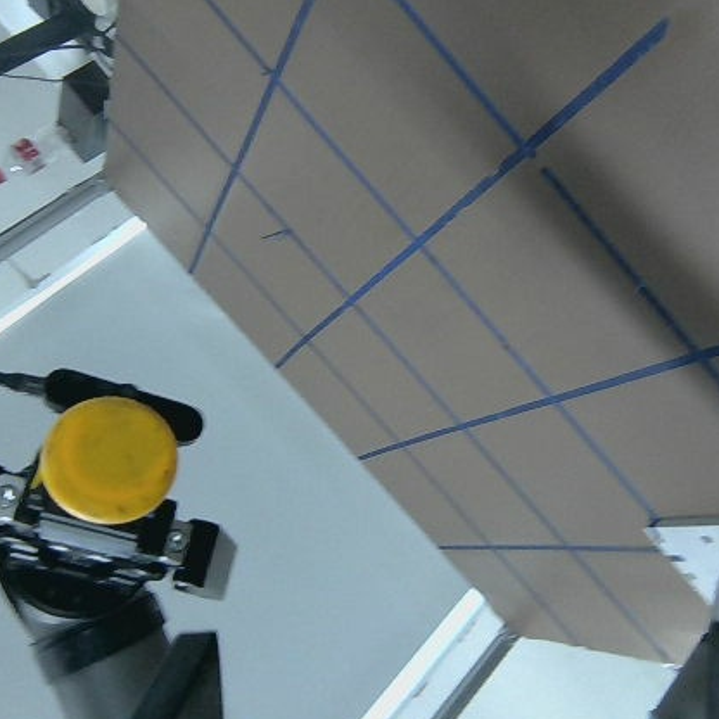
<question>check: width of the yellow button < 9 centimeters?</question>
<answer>Yes.</answer>
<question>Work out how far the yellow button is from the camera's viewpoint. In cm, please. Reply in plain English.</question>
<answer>Somewhere near 23.8 centimeters.</answer>
